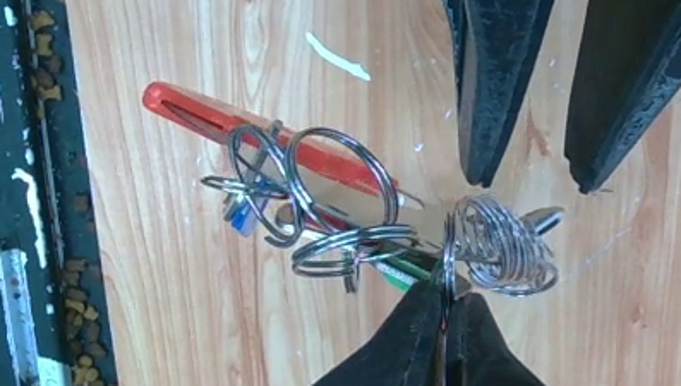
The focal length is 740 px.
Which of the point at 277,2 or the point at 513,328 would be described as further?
the point at 513,328

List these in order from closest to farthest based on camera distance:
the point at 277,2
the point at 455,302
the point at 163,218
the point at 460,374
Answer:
the point at 460,374, the point at 455,302, the point at 277,2, the point at 163,218

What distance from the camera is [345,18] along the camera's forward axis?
0.333 m

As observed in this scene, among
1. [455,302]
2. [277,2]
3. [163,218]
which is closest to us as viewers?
[455,302]

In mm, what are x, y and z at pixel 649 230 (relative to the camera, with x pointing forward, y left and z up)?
(358, -159, -19)

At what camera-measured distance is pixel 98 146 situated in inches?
13.63

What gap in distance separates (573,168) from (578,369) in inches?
10.28

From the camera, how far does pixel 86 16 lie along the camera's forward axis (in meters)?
0.333

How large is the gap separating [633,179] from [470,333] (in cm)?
26.9

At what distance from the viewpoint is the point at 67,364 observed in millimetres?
376

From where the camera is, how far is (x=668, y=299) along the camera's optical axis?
1.203 feet

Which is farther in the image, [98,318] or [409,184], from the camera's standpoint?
[98,318]

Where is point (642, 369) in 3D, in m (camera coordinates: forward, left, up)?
(0.376, -0.164, -0.096)

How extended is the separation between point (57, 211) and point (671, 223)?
0.294 meters

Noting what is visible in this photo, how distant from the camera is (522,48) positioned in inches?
4.24

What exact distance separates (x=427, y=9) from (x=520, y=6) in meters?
0.238

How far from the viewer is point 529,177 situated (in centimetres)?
35.1

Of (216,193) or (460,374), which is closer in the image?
(460,374)

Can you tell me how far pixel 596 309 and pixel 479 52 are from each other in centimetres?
29.3

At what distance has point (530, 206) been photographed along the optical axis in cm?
35.5

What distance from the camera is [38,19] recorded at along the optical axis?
1.105ft

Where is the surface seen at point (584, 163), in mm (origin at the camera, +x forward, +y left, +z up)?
(140, -48, 6)

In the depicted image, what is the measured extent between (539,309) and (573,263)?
0.030 m
